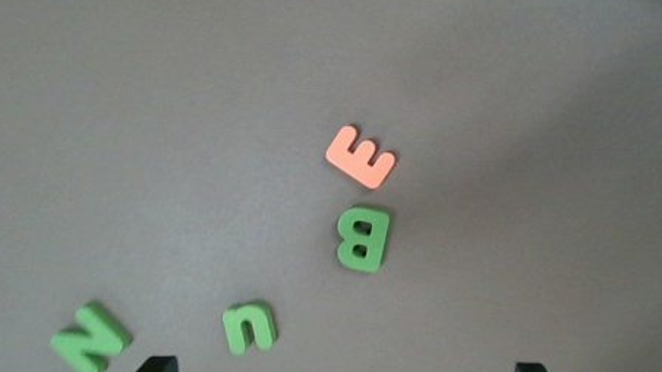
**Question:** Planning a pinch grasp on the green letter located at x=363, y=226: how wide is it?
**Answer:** About 2.4 cm.

